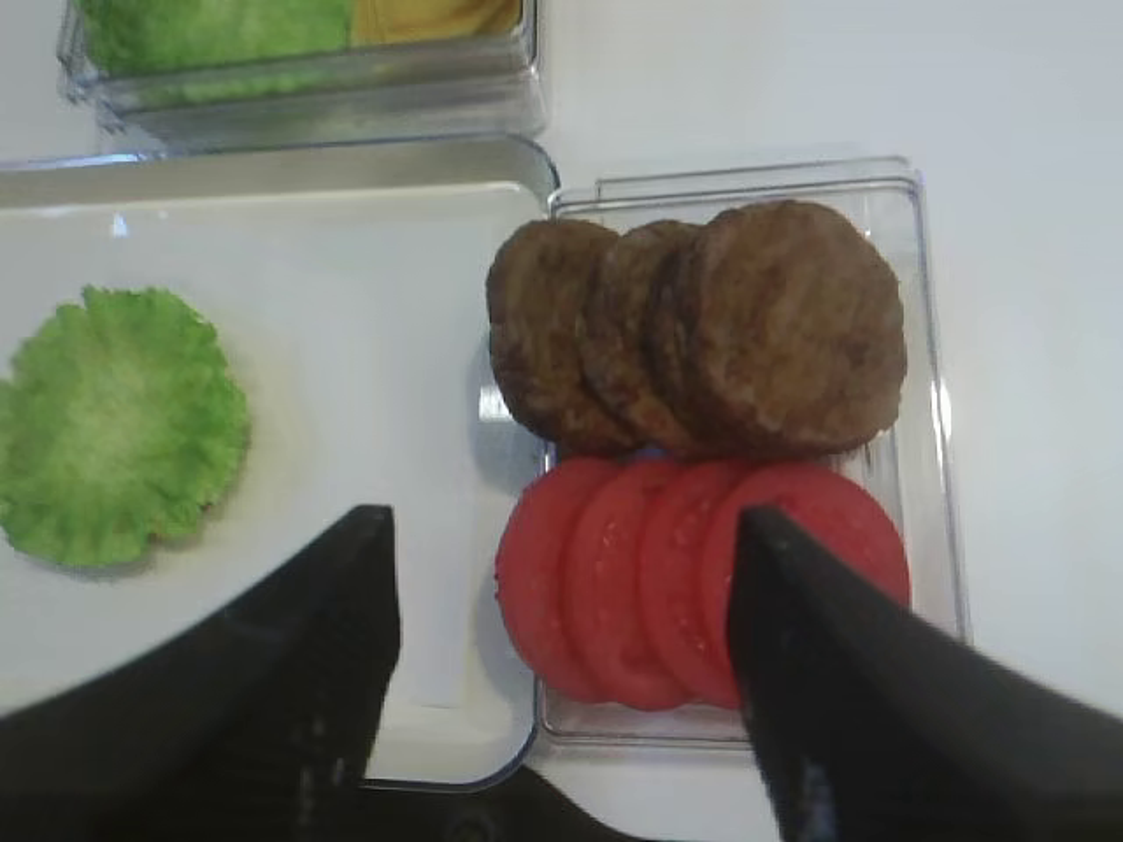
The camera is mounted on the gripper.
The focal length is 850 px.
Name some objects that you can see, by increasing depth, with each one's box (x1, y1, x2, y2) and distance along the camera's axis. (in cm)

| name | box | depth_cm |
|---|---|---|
| red tomato slice | [497, 458, 619, 703] | 27.1 |
| red tomato slice | [563, 460, 690, 710] | 27.8 |
| brown burger patty | [644, 232, 739, 456] | 28.4 |
| brown burger patty | [486, 221, 637, 454] | 28.6 |
| red tomato slice | [639, 461, 747, 709] | 28.8 |
| brown burger patty | [674, 200, 907, 458] | 28.9 |
| brown burger patty | [577, 221, 702, 456] | 28.9 |
| red tomato slice | [698, 463, 911, 663] | 29.8 |
| clear plastic container | [537, 158, 967, 749] | 31.7 |
| clear plastic container | [58, 0, 547, 153] | 34.8 |
| green lettuce leaf | [0, 288, 249, 567] | 35.3 |
| green lettuce leaf | [81, 0, 353, 77] | 36.1 |
| white tray | [0, 140, 556, 786] | 37.6 |

